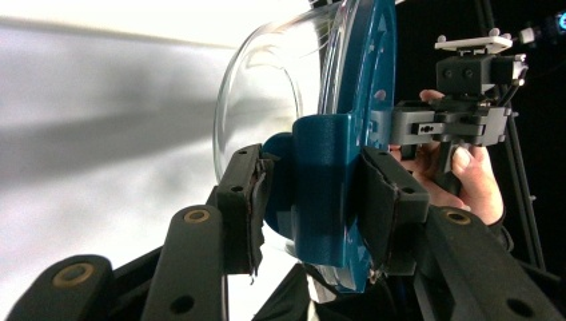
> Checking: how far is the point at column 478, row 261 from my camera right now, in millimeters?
54 mm.
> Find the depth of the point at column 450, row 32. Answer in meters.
The camera is 1.020 m from the point at column 450, row 32.
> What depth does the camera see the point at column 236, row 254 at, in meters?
Somewhere near 0.077 m.
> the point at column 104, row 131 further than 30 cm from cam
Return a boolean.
False
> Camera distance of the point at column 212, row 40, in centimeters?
Estimated at 27.5 cm.
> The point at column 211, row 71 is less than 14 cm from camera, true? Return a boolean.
False
